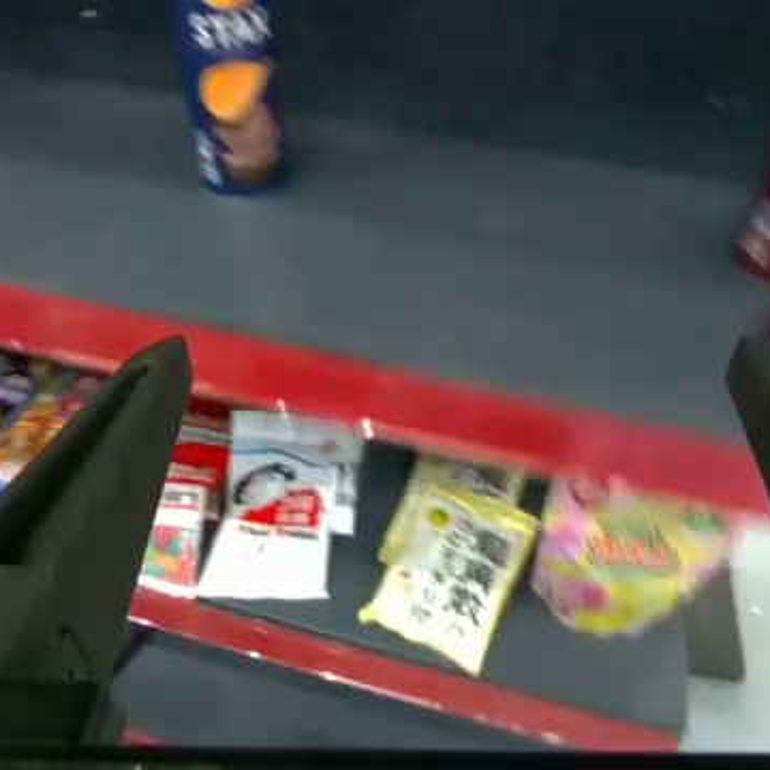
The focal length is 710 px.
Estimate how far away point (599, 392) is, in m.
0.40
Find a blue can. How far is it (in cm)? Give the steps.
Location: (225, 41)
Opposite edges: (188, 100), (275, 88)
Span in the image = √((275 - 188)² + (100 - 88)²) = 88 px
Actual span ≈ 5.8 cm
Depth = focal length · actual span / span in the image = 710 · 5.8 / 88 = 46.8 cm
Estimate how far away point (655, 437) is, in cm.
37.8
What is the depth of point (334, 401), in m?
0.41
